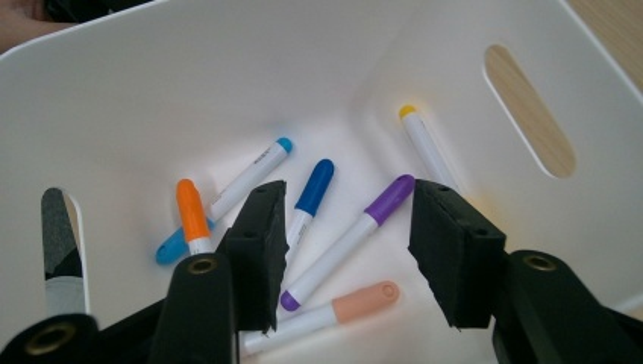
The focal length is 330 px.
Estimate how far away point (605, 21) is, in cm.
31.6
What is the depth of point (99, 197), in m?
0.203
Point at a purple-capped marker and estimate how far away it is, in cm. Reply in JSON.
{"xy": [349, 240], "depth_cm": 24.8}
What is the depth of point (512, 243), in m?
0.220
